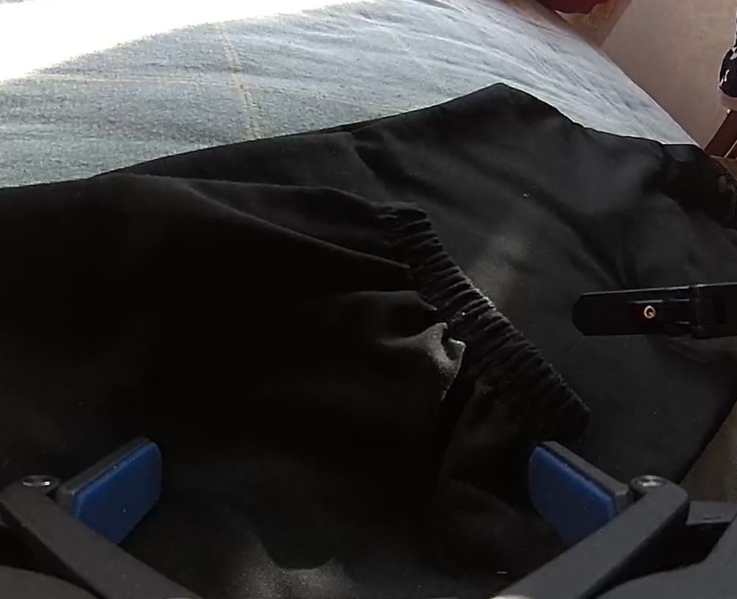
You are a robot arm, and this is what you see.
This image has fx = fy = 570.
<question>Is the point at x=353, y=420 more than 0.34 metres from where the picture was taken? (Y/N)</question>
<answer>N</answer>
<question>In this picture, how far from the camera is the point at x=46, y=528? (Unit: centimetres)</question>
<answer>Looks like 7.4 centimetres.</answer>
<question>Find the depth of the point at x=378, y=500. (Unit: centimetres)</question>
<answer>It's roughly 15.4 centimetres from the lens.</answer>
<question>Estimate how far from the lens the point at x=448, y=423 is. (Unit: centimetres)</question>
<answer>16.7 centimetres.</answer>
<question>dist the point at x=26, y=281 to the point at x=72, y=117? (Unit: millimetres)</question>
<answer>roughly 119 millimetres</answer>
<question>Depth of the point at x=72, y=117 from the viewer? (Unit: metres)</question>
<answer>Roughly 0.230 metres.</answer>
